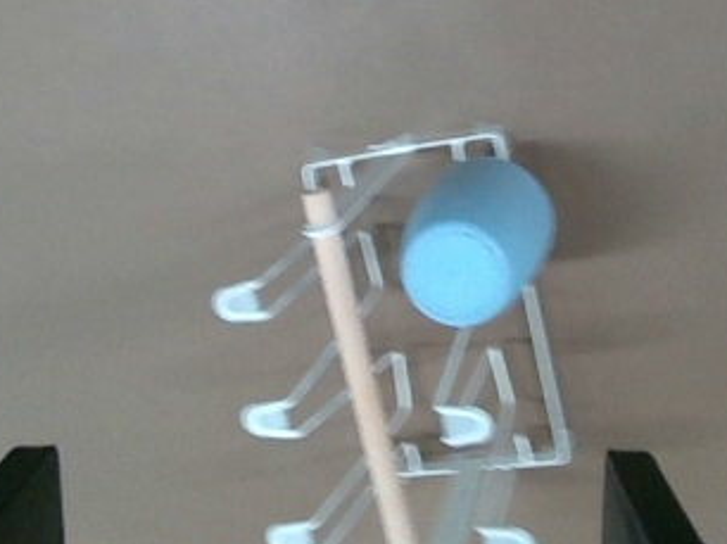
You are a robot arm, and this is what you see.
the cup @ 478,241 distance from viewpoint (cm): 43.4
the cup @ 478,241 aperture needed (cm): 7.2
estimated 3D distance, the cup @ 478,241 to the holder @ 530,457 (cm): 25.6
